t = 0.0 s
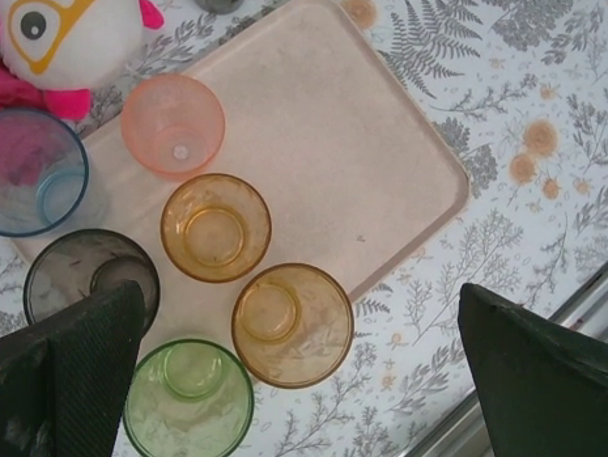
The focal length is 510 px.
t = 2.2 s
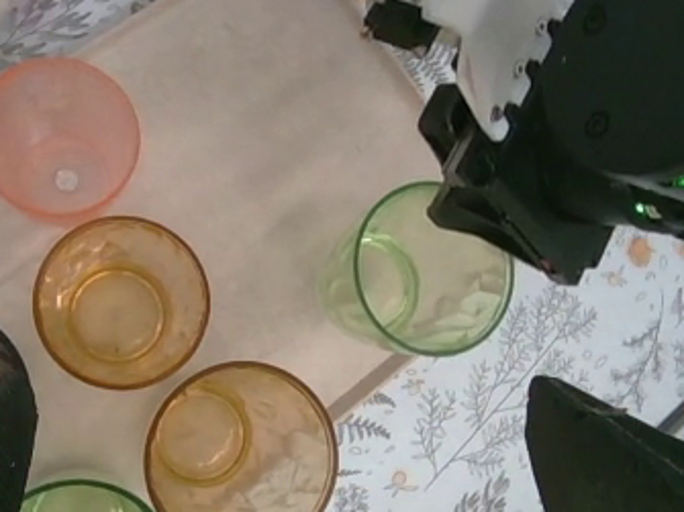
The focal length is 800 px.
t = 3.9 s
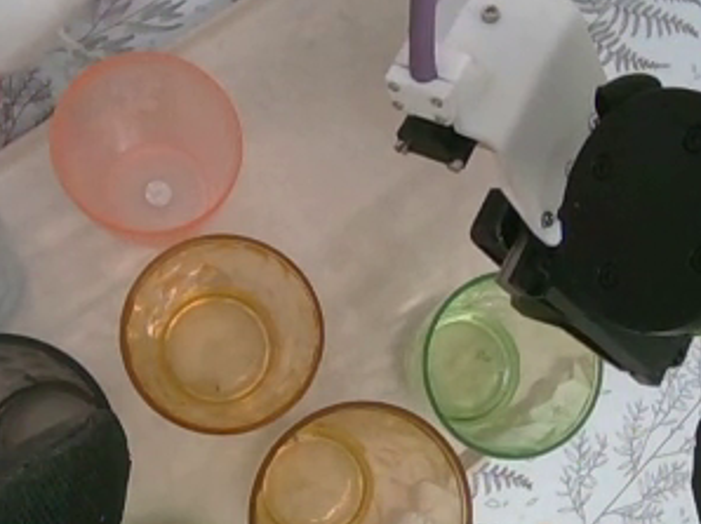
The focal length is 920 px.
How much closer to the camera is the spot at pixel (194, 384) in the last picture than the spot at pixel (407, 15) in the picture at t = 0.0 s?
7.4 centimetres
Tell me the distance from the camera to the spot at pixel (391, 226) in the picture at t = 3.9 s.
49.7 centimetres
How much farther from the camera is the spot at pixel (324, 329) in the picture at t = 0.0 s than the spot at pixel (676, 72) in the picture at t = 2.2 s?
20.6 centimetres
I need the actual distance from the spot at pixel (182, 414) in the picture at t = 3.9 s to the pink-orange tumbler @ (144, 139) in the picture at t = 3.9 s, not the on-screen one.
15.1 centimetres
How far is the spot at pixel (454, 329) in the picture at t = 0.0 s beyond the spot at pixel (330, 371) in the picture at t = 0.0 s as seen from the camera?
17.0 centimetres
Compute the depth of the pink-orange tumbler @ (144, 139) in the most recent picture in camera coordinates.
47.3 centimetres
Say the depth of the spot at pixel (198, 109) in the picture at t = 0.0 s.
43.0 centimetres
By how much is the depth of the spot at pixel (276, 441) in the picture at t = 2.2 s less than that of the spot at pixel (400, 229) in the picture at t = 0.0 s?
9.1 centimetres
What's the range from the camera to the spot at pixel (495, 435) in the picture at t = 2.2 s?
52.3 centimetres
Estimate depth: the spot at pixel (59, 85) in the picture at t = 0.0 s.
41.4 centimetres
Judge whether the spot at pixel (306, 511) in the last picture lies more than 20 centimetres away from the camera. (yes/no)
yes
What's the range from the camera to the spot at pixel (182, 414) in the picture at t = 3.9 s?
39.7 centimetres
